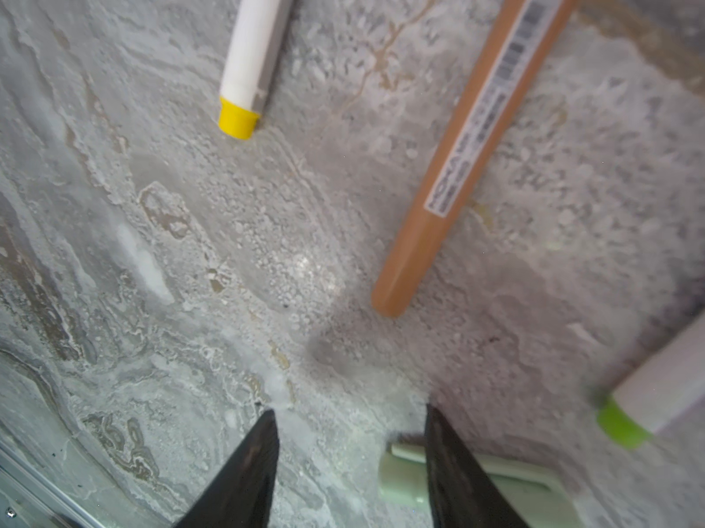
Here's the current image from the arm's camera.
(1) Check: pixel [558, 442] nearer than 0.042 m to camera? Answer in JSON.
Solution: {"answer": false}
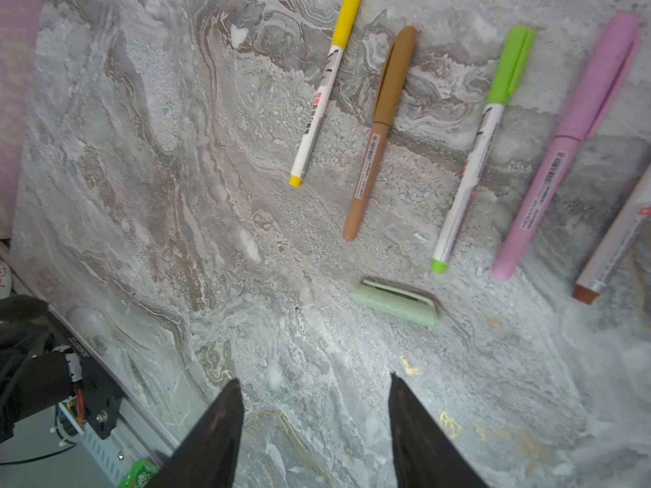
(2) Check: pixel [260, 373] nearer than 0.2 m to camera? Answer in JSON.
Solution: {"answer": false}
